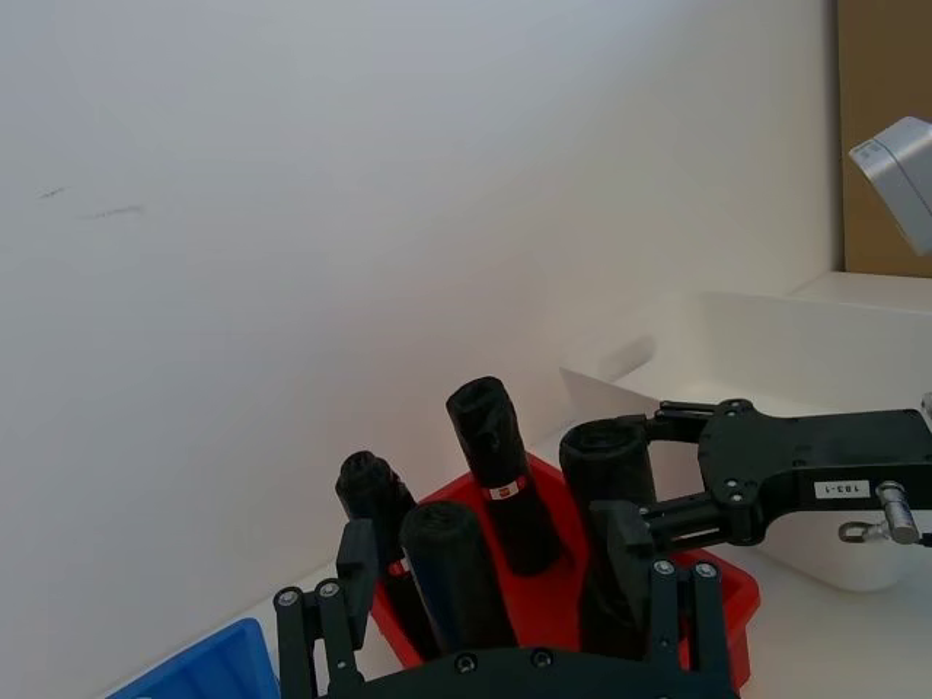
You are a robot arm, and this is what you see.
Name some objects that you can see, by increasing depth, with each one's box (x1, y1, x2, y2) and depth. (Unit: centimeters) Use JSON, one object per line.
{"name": "blue plastic bin", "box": [108, 619, 280, 699], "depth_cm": 38.9}
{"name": "red plastic bin", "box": [371, 456, 760, 689], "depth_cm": 42.0}
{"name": "white plastic bin", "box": [564, 293, 932, 591], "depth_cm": 53.3}
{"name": "brown cardboard box", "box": [837, 0, 932, 277], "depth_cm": 68.4}

